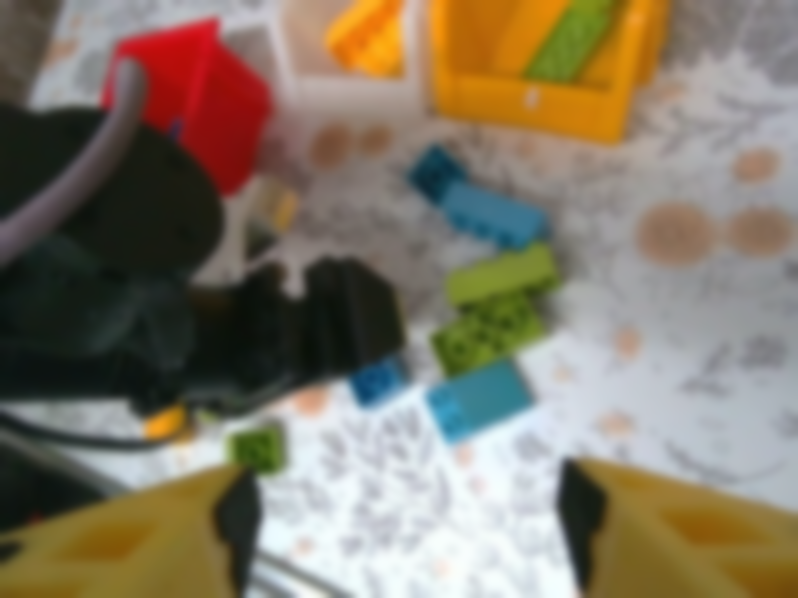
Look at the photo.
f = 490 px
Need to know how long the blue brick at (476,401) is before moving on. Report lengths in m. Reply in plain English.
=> 0.058 meters, roughly.
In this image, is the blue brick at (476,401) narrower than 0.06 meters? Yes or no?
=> yes
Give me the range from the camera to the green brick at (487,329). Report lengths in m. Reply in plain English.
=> Approximately 0.292 meters.
